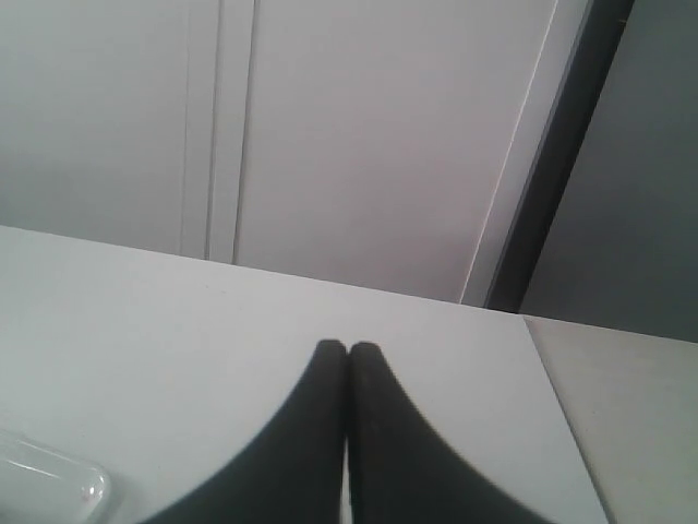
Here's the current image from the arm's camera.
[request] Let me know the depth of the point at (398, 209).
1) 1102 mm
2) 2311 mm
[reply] 1) 1102 mm
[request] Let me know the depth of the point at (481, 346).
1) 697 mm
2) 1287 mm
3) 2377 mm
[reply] 1) 697 mm
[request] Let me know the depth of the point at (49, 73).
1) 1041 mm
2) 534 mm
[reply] 1) 1041 mm
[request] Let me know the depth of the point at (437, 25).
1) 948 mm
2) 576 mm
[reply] 1) 948 mm
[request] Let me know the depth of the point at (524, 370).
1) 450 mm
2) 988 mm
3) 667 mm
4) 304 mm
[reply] 3) 667 mm
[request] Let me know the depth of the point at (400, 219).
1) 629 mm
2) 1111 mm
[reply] 2) 1111 mm
